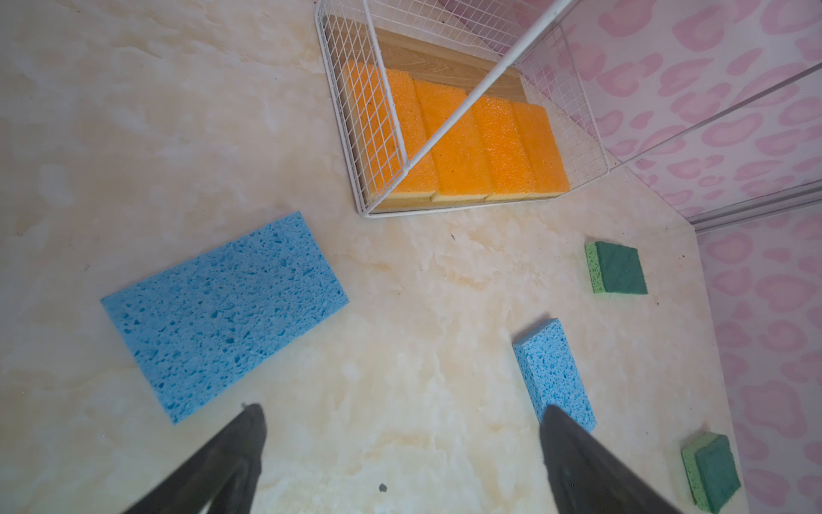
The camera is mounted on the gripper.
1. Is the orange sponge at (x=512, y=175) on the gripper's right or left side?
right
2. Is the blue sponge at (x=206, y=318) at a distance of less than 8 inches from the tips of the gripper fingers? True or false?
true
3. How far is the orange sponge at (x=512, y=175) displaced vertically from the end effector's aim, in the end effector frame? (in inches)
0.7 up
